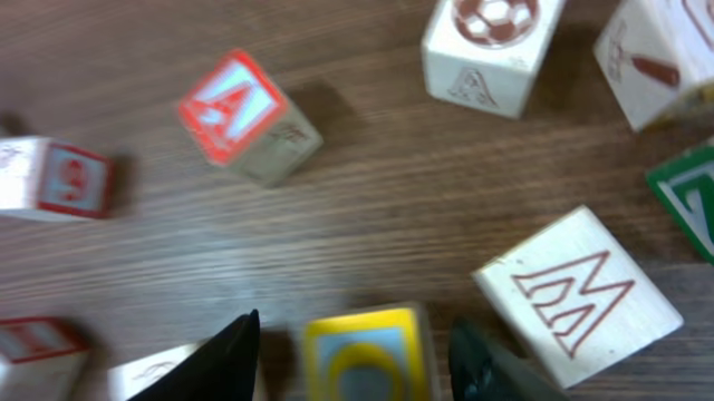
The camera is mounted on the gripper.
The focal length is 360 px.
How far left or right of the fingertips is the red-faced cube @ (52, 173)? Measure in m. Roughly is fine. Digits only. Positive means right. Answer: -0.12
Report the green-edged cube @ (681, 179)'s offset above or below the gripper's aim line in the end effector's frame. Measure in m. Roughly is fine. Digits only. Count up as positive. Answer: 0.04
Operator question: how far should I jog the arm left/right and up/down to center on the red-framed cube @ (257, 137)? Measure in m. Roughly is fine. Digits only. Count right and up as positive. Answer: [-0.03, 0.04]
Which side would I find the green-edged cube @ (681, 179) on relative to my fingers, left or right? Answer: right
